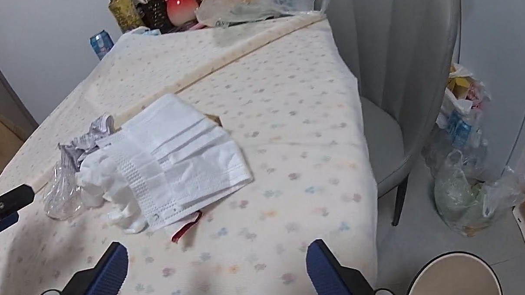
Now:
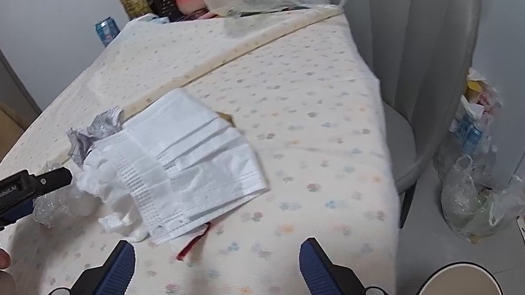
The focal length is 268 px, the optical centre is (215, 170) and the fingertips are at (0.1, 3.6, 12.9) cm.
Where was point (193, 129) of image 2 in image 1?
[184, 128]
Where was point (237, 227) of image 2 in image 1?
[226, 214]
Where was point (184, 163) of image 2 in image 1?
[177, 158]
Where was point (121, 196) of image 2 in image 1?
[121, 188]
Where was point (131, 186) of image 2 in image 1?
[129, 179]
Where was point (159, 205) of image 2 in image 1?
[154, 196]
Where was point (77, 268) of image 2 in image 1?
[79, 263]
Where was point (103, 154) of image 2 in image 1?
[104, 151]
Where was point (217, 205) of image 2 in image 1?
[207, 194]
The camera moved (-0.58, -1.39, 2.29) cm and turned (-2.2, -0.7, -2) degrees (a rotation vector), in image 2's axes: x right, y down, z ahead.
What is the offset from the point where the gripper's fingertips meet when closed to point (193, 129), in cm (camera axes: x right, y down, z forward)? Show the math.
Match in image 1: (184, 128)
Lens distortion: small
Without the rotation = (184, 128) rotated by (2.2, 0.7, 2) degrees = (189, 116)
Parallax in y = 116 - 129 = -13 px
Pixels from centre = 116 - 170 = -54 px
Depth = (focal length * move down - pixels from centre * move ahead) / parallax = (268 * (-1.39) - (-54) * 2.29) / (-13) = (-372.52 - (-123.66)) / (-13) = -248.86 / (-13) = 19.1 cm
Right of the camera = (x - centre x) * depth / focal length = (193 - 215) * 19.1 / 268 = -1.6 cm
Down from the camera = (y - centre y) * depth / focal length = (129 - 170) * 19.1 / 268 = -2.9 cm
Offset = (right, down, depth) - fingertips = (-1.6, -2.9, 19.1) - (0.1, 3.6, 12.9) = (-1.7, -6.5, 6.2) cm
Between the fingers? no
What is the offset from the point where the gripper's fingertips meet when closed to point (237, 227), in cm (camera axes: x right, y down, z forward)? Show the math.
Match in image 1: (226, 214)
Lens distortion: small
Without the rotation = (226, 214) rotated by (2.2, 0.7, 2) degrees = (228, 204)
Parallax in y = 204 - 227 = -23 px
Pixels from centre = 204 - 170 = 34 px
Depth = (focal length * move down - pixels from centre * move ahead) / parallax = (268 * (-1.39) - 34 * 2.29) / (-23) = (-372.52 - 77.86) / (-23) = -450.38 / (-23) = 19.6 cm
Right of the camera = (x - centre x) * depth / focal length = (237 - 215) * 19.6 / 268 = 1.6 cm
Down from the camera = (y - centre y) * depth / focal length = (227 - 170) * 19.6 / 268 = 4.2 cm
Offset = (right, down, depth) - fingertips = (1.6, 4.2, 19.6) - (0.1, 3.6, 12.9) = (1.5, 0.6, 6.7) cm
Between the fingers? no
